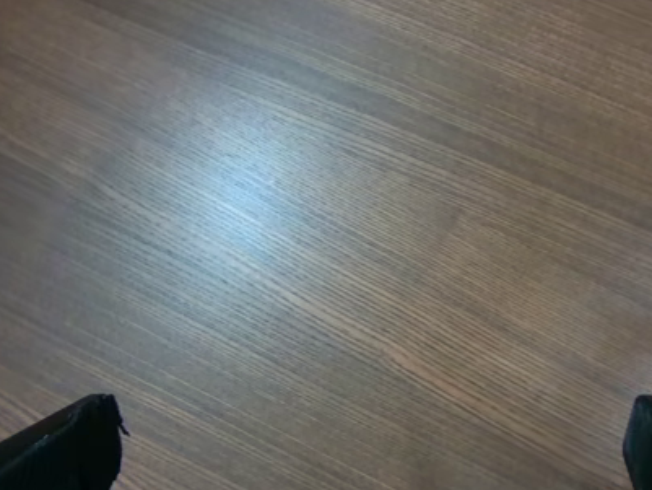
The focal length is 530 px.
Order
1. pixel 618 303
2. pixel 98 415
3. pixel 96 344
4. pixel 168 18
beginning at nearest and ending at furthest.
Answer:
pixel 98 415 → pixel 618 303 → pixel 96 344 → pixel 168 18

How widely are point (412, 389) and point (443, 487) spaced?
0.054 metres

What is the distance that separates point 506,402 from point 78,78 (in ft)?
1.078

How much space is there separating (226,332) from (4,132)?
194mm

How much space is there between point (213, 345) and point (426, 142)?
6.81 inches

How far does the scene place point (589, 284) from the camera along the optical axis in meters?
0.289

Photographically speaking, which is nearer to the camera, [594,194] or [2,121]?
[594,194]

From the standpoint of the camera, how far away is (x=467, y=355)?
0.292 metres

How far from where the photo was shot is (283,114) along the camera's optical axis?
0.329 metres

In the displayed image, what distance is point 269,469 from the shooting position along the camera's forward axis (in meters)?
0.297

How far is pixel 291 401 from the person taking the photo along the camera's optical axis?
0.987ft

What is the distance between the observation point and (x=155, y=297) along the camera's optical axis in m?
0.321

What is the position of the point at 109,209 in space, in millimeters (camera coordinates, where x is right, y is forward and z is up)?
(-130, 333, 22)

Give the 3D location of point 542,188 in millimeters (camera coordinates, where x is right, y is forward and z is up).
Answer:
(128, 301, 34)

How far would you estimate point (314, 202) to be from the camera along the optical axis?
1.041 feet

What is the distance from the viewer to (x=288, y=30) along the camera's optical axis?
0.339 meters

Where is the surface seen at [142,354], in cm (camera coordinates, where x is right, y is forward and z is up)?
(-10.5, 31.6, -6.2)

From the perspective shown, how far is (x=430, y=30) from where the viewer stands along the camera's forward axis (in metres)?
0.326

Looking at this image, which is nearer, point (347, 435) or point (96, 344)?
point (347, 435)

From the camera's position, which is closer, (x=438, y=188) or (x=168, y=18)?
(x=438, y=188)

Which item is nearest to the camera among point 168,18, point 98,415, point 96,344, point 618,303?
point 98,415

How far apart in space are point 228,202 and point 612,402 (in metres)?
0.248

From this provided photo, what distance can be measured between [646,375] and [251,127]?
271 millimetres
